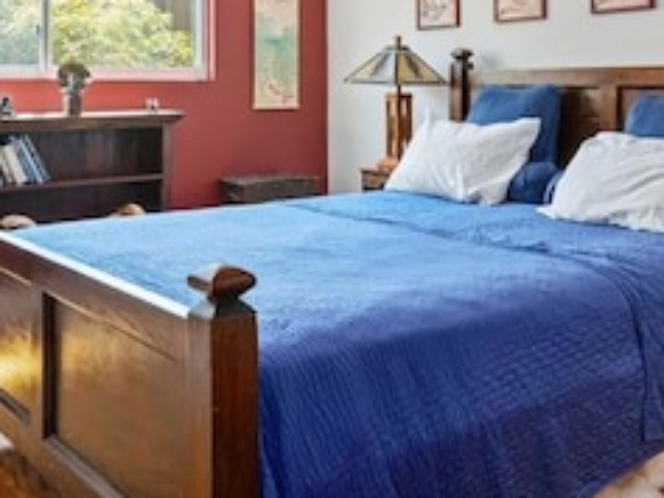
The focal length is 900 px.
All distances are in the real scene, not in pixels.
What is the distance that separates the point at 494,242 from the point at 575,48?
1.56 metres

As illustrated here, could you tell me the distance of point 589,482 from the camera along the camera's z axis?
224cm

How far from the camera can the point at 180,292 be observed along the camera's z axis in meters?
2.22

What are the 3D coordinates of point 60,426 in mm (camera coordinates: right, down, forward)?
(-652, 420, 2443)

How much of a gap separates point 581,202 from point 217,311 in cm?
184

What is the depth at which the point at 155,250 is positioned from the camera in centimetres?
274

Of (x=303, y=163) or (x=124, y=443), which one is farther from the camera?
(x=303, y=163)

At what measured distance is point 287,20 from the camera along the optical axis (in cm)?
540

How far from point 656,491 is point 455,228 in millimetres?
1036

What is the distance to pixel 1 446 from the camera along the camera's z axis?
3212 mm

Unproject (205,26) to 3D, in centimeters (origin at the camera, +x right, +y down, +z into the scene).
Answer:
(-71, -128, 516)

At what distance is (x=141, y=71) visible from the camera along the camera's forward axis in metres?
4.97

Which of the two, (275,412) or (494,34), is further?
(494,34)

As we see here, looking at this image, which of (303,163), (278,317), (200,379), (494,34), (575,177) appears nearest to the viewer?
(200,379)

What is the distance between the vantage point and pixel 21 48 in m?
4.66

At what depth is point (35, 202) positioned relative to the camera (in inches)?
183

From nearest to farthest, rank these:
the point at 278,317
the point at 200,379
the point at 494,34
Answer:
the point at 200,379, the point at 278,317, the point at 494,34

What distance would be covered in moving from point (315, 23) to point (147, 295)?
393 centimetres

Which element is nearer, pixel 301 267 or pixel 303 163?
pixel 301 267

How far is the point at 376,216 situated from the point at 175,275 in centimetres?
115

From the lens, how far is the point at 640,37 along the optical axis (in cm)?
362

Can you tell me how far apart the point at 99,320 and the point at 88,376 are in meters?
0.19

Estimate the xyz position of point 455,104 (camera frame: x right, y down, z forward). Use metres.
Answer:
(0.63, -0.73, 4.46)
